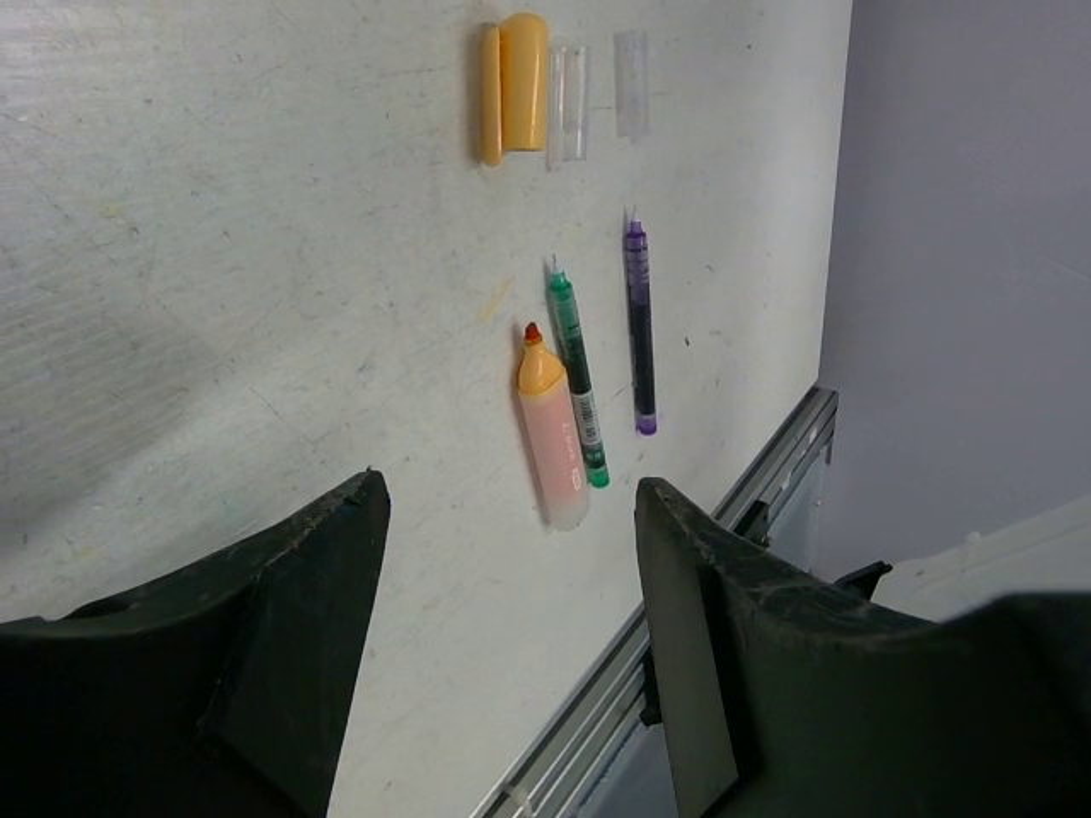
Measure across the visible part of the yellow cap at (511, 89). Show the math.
Physical span ≈ 2.1 cm
Opposite edges: (483, 89), (548, 89)
Apparent span = 548 - 483 = 65 px
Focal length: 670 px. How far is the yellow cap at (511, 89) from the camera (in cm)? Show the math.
Distance from the camera = focal length · physical span / apparent span = 670 · 2.1 / 65 = 21.6 cm
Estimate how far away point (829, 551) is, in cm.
78.8
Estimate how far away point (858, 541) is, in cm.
75.9
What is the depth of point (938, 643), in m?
0.041
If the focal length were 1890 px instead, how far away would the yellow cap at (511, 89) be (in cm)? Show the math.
Distance from the camera = focal length · physical span / apparent span = 1890 · 2.1 / 65 = 61.1 cm
